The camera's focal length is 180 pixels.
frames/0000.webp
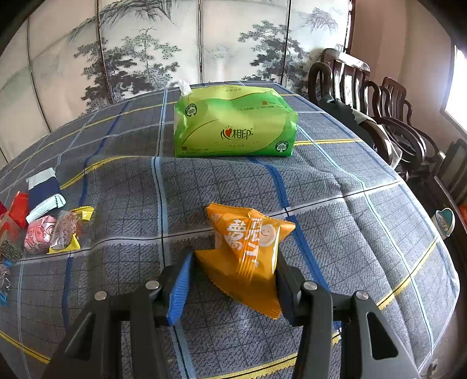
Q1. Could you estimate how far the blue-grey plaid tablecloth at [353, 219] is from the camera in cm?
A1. 14.5 cm.

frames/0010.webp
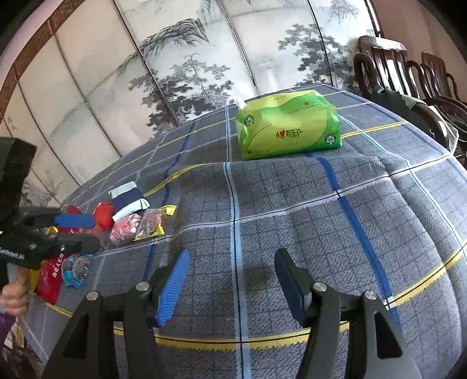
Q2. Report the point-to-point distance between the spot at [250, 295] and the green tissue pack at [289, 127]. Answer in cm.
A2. 17.7 cm.

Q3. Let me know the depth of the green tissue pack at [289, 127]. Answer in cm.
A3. 19.6 cm.

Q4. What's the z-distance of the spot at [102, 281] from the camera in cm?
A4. 16.6 cm.

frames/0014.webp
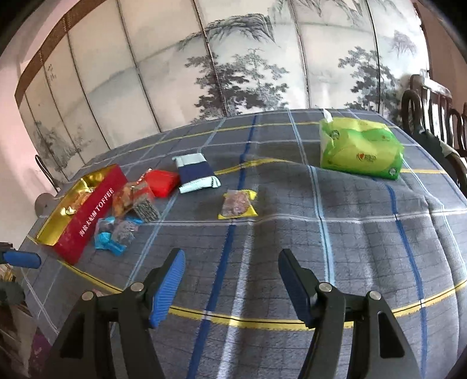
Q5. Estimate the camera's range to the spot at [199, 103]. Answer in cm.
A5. 97.5 cm.

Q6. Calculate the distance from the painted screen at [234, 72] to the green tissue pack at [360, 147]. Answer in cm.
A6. 87.0 cm.

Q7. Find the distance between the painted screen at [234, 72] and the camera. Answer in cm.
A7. 83.3 cm.

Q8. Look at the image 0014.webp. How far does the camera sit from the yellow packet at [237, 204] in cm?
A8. 20.1 cm.

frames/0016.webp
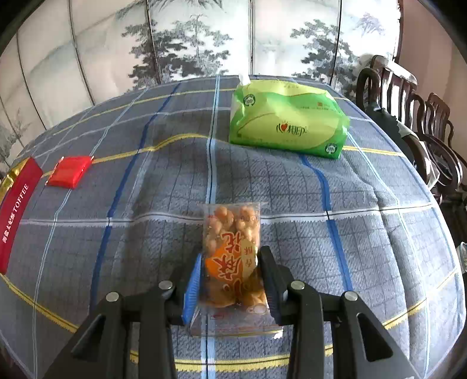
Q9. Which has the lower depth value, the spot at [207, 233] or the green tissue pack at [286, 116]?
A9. The spot at [207, 233].

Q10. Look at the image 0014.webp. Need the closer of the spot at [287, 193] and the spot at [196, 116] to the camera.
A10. The spot at [287, 193].

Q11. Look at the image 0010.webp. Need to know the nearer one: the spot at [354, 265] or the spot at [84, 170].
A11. The spot at [354, 265].

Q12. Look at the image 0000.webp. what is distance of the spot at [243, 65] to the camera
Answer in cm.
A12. 85.8 cm.

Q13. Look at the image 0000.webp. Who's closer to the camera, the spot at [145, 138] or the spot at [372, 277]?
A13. The spot at [372, 277].

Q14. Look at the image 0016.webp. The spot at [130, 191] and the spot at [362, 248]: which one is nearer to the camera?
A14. The spot at [362, 248].

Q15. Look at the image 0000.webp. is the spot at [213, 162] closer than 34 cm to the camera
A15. Yep.

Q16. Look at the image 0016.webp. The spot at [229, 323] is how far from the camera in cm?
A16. 9.1 cm.

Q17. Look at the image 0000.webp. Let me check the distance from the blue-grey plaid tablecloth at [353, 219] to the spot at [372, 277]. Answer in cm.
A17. 6.0 cm.

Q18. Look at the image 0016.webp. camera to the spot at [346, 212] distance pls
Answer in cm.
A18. 14.0 cm.

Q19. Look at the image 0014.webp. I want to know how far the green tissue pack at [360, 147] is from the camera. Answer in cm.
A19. 20.0 cm.

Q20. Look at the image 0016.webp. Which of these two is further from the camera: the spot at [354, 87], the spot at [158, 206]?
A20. The spot at [354, 87].

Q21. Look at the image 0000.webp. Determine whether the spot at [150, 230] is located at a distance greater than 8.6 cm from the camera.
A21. Yep.

